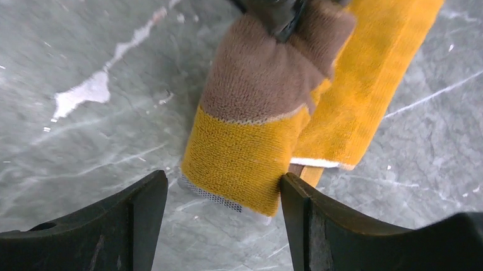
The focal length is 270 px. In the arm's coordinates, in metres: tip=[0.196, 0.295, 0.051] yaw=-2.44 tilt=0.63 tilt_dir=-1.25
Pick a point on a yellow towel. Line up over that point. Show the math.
Yellow towel: at (265, 121)
Where the gripper would land: (222, 177)
Error right in the image ~ 0.024 m
Error up in the image ~ 0.031 m
Image right, in the arm's axes = (cos(yaw), sin(yaw)) = (cos(-2.44), sin(-2.44)) = (-0.764, -0.645)
Image up, in the arm's axes = (-sin(yaw), cos(yaw)) = (0.645, -0.764)
Move = error right * image right + error up * image up = 0.024 * (-0.764, -0.645) + 0.031 * (0.645, -0.764) = (0.002, -0.039) m
Goal = tip + move = (0.196, 0.295) + (0.002, -0.039) = (0.198, 0.256) m
Length of the move = sqrt(0.002**2 + (-0.039)**2) = 0.039 m
Already lined up (within 0.02 m)? 0.039 >= 0.02, so no
